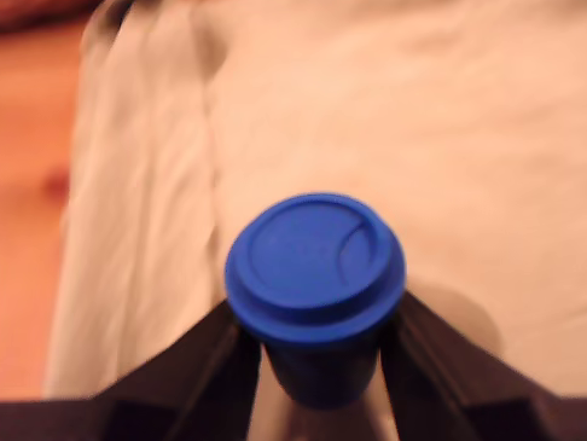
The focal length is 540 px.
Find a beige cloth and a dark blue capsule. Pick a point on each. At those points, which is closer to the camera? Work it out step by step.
Beige cloth: pixel (436, 119), depth ≈ 21.9 cm
Dark blue capsule: pixel (315, 283), depth ≈ 9.7 cm
Comparison: 9.7 < 21.9
Closer to the camera: dark blue capsule
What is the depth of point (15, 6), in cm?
27.7
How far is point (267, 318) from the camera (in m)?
0.095
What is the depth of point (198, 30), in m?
0.264
